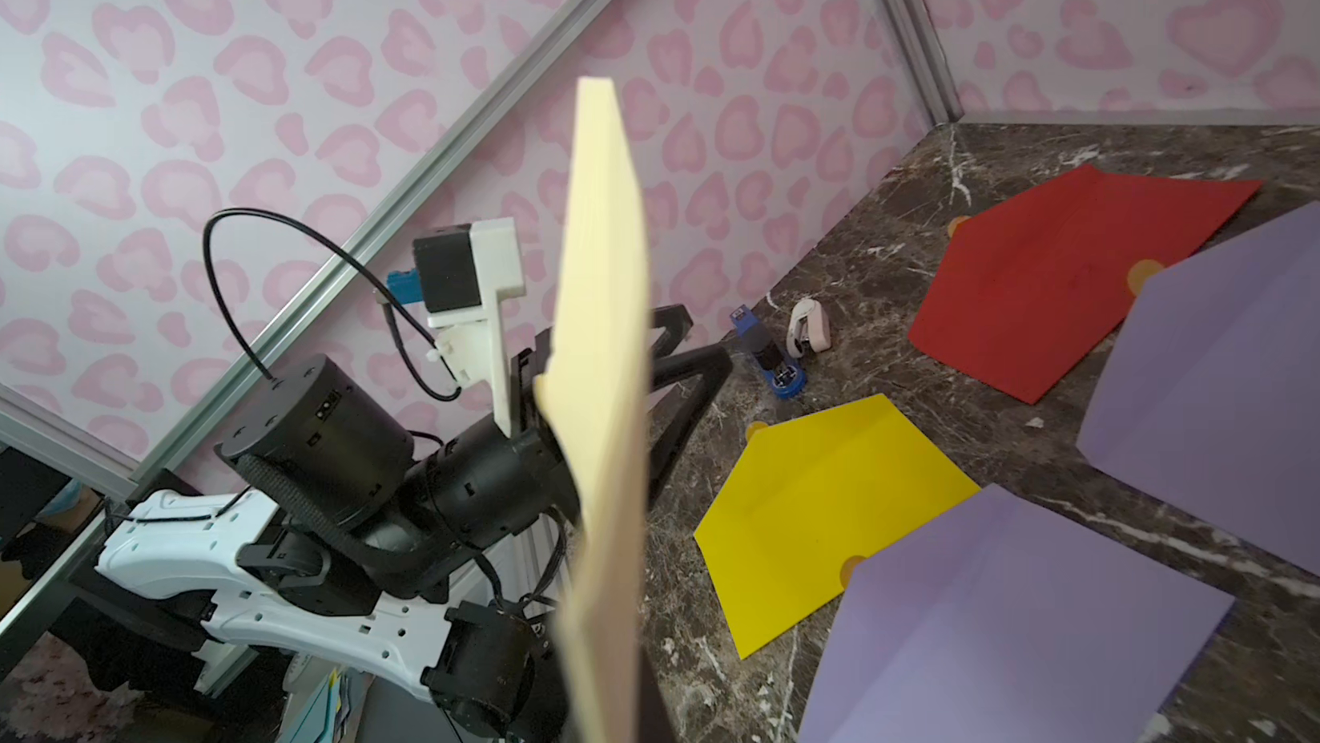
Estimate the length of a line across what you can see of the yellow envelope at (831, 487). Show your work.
Physical size ~ 21.8 cm
Opposite edges: (711, 577), (914, 426)
Apparent size = sqrt((914 - 711)**2 + (577 - 426)**2) = 253 px
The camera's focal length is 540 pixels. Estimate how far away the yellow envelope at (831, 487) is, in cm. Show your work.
Distance = focal length * physical size / apparent size = 540 * 21.8 / 253 = 46.5 cm
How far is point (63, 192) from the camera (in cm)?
53.4
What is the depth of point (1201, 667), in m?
0.27
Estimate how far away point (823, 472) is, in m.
0.49
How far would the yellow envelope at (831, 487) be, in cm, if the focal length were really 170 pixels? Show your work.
Distance = focal length * physical size / apparent size = 170 * 21.8 / 253 = 14.6 cm
